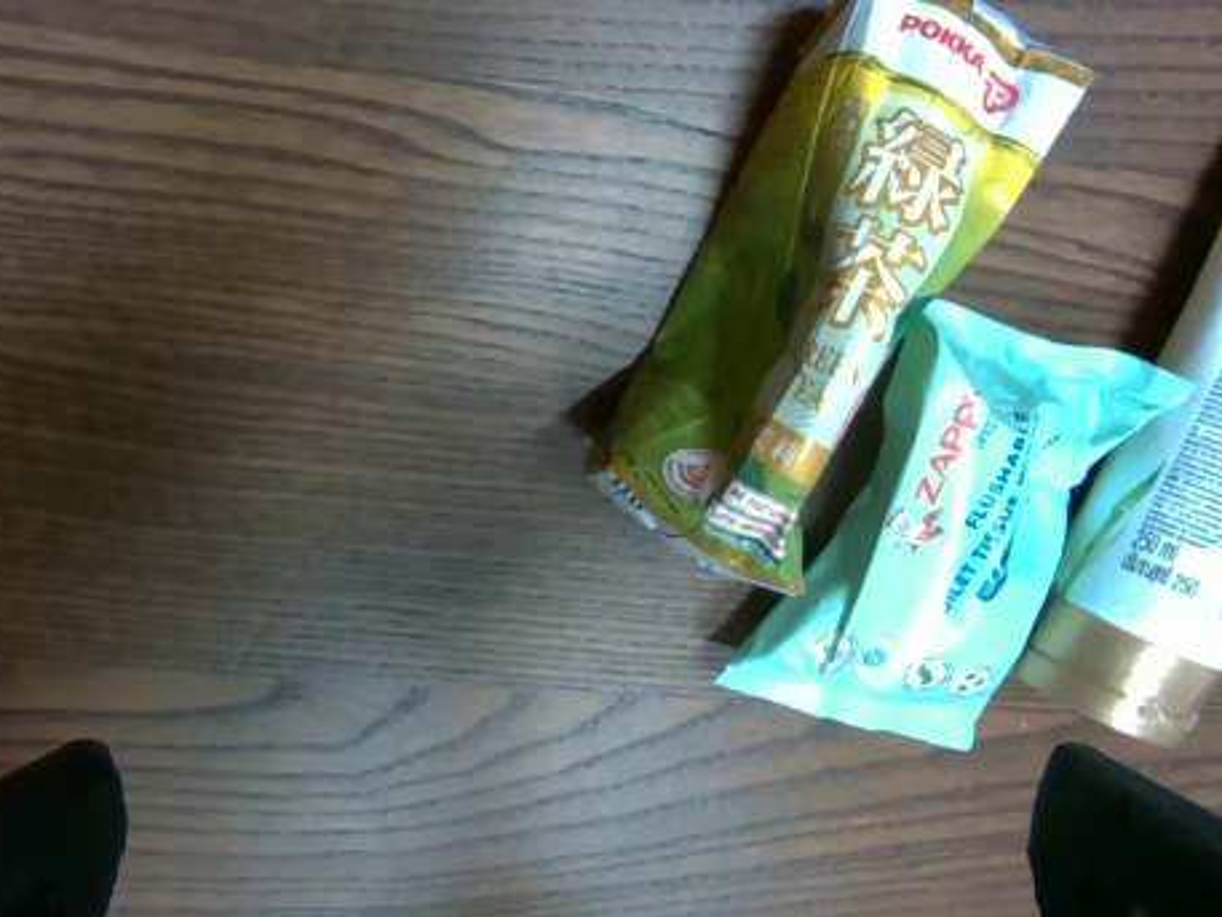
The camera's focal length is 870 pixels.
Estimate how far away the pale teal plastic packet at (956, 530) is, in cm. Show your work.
True size ≈ 11.6 cm
Edges: (854, 723), (1056, 343)
Size in pixels = √((1056 − 854)² + (723 − 343)²) = 430 px
Depth = focal length × true size ÷ size in pixels = 870 × 11.6 ÷ 430 = 23.5 cm
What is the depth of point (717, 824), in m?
0.279
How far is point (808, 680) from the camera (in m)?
0.241
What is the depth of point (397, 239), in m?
0.218
